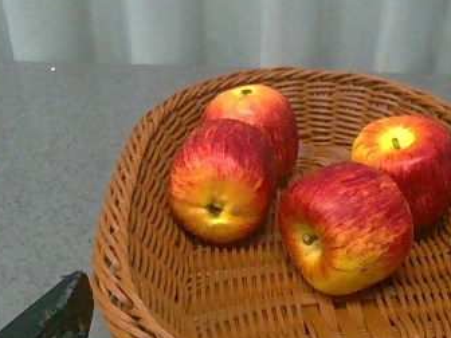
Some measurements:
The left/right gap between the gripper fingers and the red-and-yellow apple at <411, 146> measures eight centimetres to the right.
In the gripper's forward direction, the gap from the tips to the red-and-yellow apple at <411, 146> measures twenty centimetres.
